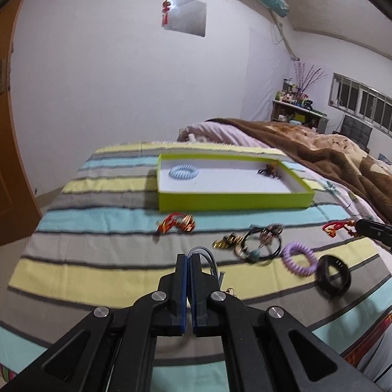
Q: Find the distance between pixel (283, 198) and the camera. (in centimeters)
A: 28
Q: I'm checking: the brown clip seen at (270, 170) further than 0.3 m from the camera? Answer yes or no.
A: yes
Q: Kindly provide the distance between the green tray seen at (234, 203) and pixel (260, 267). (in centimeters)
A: 11
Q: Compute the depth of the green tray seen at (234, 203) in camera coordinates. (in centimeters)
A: 27
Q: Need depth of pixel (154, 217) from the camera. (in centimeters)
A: 25
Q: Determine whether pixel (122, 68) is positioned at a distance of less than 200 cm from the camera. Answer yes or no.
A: yes
